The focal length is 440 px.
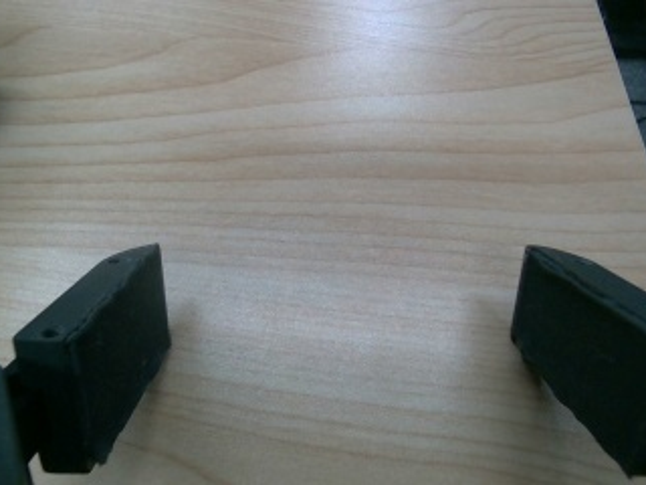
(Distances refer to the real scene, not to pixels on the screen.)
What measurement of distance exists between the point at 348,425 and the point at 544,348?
41mm

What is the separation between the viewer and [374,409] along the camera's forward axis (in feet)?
0.309

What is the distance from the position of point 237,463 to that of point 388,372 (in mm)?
37

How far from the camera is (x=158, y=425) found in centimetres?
9.1

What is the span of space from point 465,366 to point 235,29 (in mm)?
134

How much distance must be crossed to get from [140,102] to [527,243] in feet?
0.399

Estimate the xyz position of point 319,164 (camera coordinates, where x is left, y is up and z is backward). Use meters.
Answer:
(0.001, 0.022, -0.126)

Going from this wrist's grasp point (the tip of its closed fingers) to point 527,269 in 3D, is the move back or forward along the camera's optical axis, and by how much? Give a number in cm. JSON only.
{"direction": "back", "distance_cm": 2.8}

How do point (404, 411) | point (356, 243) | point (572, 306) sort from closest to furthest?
point (572, 306), point (404, 411), point (356, 243)

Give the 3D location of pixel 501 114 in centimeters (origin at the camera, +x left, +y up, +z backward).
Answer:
(-5.5, 4.0, -13.8)

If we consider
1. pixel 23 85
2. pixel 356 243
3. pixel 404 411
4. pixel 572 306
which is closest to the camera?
pixel 572 306

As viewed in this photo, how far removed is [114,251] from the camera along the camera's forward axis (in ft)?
0.364

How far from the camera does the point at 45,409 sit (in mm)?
59

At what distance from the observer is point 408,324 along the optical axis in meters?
0.104

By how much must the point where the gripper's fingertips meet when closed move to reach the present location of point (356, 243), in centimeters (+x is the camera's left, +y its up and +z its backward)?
(-0.5, 0.6, -0.2)

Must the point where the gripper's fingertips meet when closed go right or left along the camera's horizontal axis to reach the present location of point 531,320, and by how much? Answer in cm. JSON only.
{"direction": "right", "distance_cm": 3.6}

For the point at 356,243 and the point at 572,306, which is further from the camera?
the point at 356,243

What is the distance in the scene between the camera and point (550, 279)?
0.079 meters

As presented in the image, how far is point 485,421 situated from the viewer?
0.310ft

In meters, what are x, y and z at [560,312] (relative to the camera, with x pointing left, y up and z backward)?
(-0.041, -0.012, -0.077)

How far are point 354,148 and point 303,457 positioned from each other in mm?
83

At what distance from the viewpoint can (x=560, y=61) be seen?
0.496 ft

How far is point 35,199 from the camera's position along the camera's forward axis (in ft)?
0.385

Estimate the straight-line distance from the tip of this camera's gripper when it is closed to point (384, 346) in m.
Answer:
0.023

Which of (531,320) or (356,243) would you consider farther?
(356,243)

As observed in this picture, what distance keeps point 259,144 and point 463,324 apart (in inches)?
2.95
